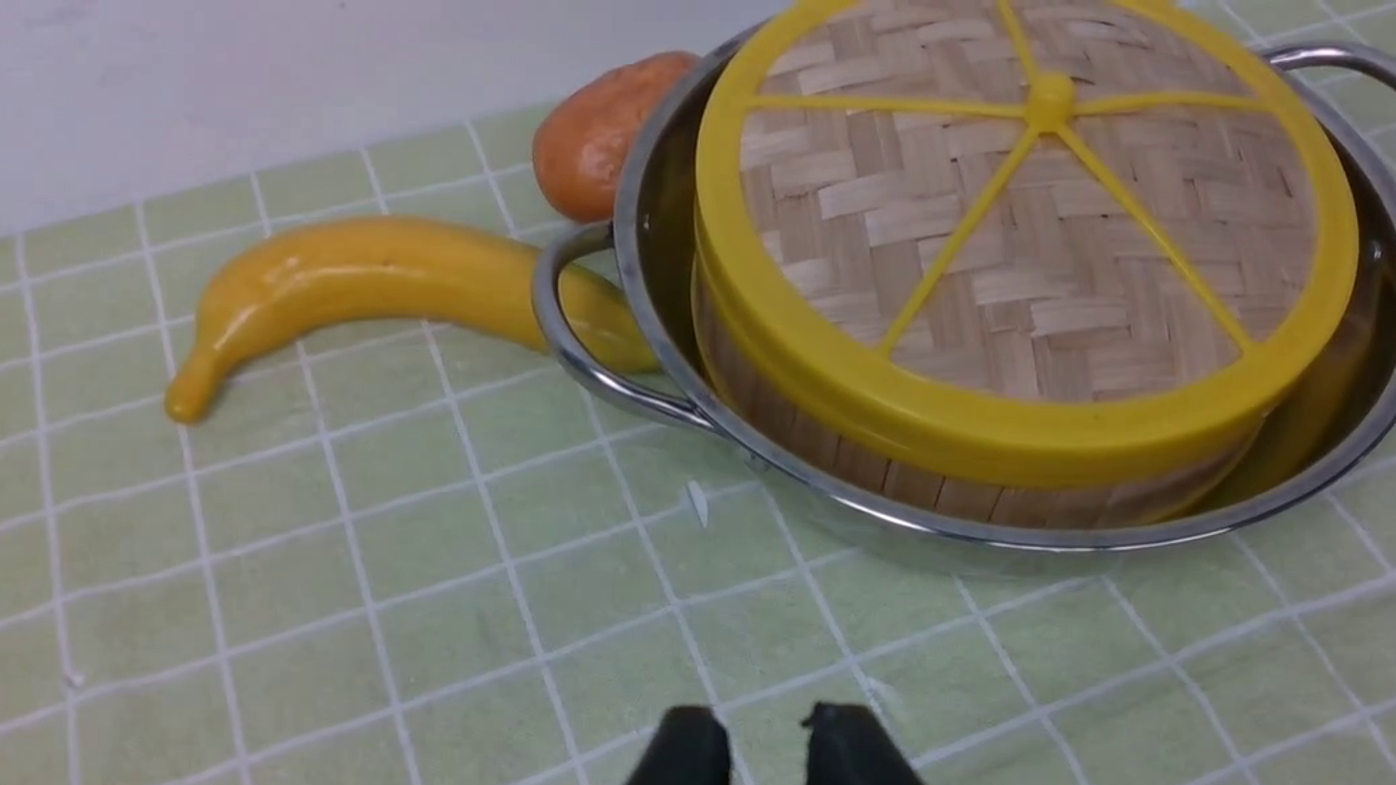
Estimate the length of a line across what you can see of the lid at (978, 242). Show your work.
Real span ≈ 20.7 cm
Edges: (698, 242), (1357, 242)
Span in pixels = 1357 - 698 = 659 px
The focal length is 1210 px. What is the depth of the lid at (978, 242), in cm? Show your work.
Depth = focal length * real span / span in pixels = 1210 * 20.7 / 659 = 38.0 cm
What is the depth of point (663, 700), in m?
0.378
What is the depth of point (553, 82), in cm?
53.8
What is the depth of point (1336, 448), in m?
0.355
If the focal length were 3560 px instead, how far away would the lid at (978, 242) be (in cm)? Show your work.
Depth = focal length * real span / span in pixels = 3560 * 20.7 / 659 = 111.8 cm
